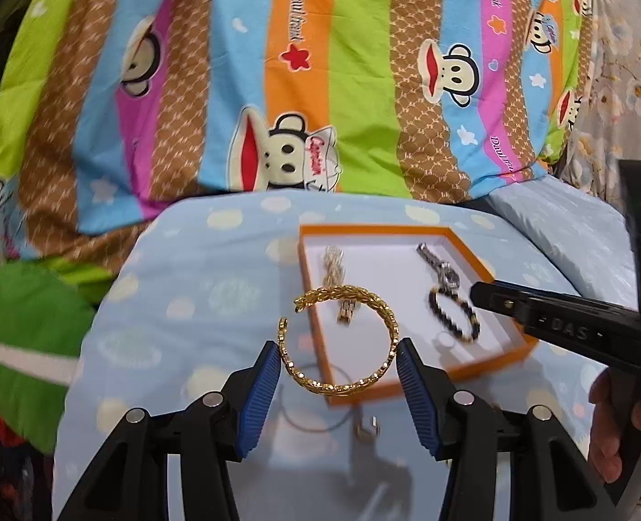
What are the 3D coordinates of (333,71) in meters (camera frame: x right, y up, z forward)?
(0.021, 0.392, 0.481)

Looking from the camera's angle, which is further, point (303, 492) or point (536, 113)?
point (536, 113)

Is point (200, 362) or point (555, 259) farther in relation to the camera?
point (555, 259)

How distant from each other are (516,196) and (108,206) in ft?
2.822

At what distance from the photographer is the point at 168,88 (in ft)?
1.425

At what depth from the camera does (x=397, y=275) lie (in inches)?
12.13

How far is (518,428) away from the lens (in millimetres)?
56

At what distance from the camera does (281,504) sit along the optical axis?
0.403 ft

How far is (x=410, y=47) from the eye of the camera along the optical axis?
0.494 metres

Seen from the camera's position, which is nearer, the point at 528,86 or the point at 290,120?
the point at 290,120

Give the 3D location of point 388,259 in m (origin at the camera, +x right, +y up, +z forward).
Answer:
(0.083, 0.001, 0.331)

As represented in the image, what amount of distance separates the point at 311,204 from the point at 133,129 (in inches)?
16.35

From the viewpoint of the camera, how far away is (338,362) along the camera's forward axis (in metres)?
0.215

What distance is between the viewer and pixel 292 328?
23.9 cm

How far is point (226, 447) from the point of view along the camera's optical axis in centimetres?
6.0

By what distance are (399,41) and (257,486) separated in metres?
0.781

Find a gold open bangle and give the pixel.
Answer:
[336,336]

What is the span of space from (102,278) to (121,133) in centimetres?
28.4
